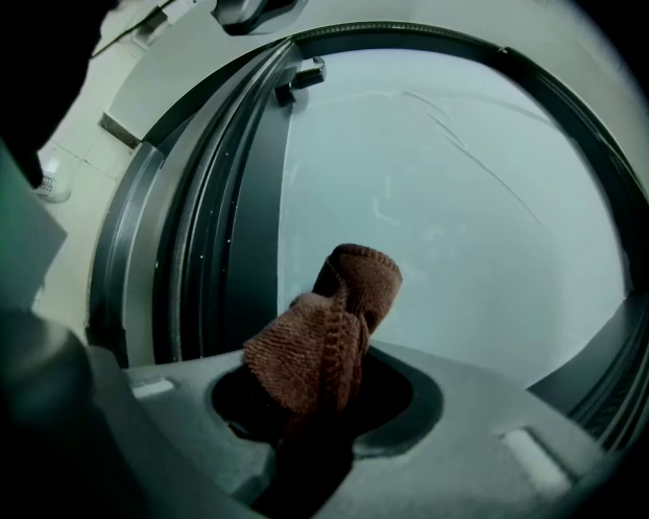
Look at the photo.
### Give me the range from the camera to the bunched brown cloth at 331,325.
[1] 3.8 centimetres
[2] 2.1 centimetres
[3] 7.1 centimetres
3

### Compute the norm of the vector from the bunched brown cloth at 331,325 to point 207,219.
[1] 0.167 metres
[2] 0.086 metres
2

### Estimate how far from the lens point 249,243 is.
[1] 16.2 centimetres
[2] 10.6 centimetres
2

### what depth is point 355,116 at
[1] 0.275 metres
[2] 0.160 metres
2

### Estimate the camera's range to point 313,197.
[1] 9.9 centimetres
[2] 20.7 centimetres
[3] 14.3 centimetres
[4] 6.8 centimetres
3

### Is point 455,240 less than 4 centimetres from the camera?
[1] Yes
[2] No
2

